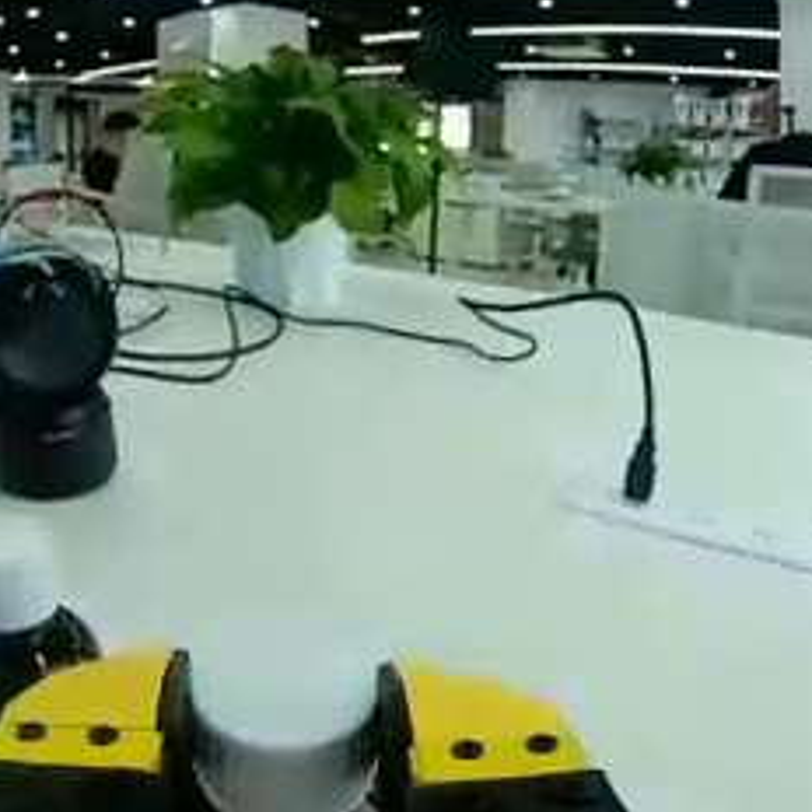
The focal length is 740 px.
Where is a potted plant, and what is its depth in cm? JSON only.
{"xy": [302, 152], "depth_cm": 79.2}
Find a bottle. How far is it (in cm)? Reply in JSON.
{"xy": [15, 635], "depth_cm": 17.1}
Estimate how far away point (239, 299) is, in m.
0.937
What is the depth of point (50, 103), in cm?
528.2
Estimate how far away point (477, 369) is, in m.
0.669
